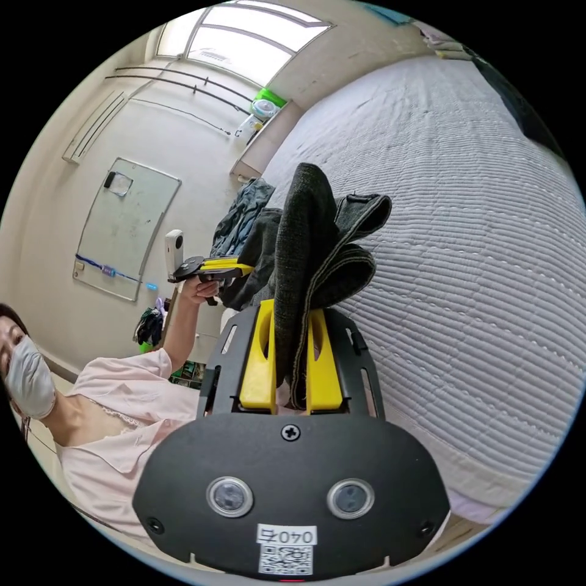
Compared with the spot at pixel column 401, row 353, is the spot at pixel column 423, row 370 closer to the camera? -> Yep.
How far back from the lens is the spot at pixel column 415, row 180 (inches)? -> Approximately 8.2in.
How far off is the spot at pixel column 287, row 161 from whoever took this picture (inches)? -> Approximately 34.6in.
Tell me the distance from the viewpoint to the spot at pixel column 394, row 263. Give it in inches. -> Approximately 8.3in.
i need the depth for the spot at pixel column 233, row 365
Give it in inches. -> Approximately 2.8in.
